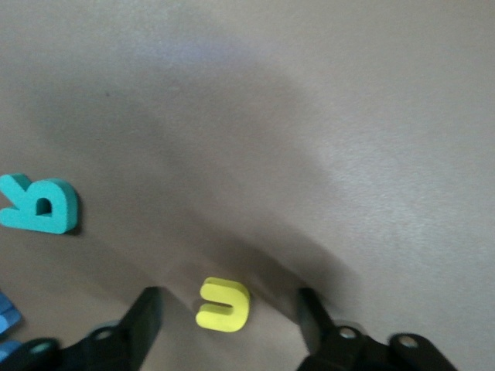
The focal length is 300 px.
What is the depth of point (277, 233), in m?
0.143
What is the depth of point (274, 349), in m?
0.152
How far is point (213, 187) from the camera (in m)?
0.141
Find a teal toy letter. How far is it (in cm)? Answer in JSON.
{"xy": [43, 204], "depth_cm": 14.3}
